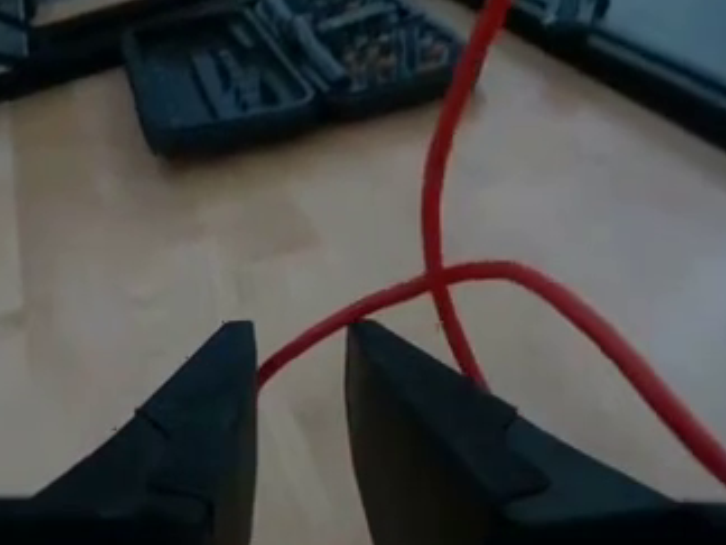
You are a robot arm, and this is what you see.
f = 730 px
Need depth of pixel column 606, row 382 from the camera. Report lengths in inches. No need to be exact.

10 in

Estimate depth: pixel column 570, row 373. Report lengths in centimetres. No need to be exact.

25 cm

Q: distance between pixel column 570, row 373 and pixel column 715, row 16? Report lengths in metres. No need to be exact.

2.27 m

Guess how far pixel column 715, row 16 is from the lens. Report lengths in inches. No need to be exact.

86 in

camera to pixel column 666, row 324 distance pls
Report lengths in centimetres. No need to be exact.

27 cm

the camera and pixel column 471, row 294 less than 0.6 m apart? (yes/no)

Yes

